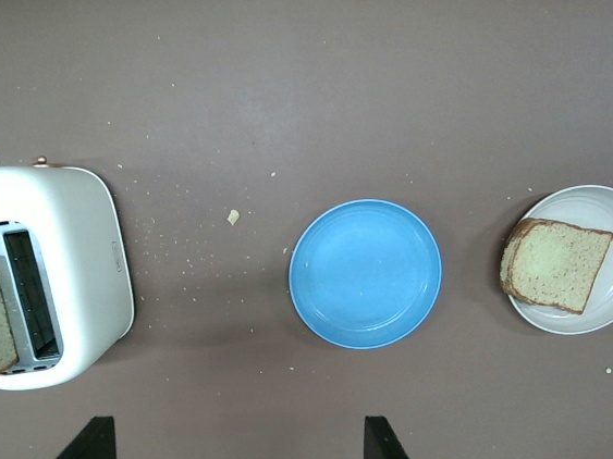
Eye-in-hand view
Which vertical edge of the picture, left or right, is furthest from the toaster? Right
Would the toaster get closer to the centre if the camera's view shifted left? Yes
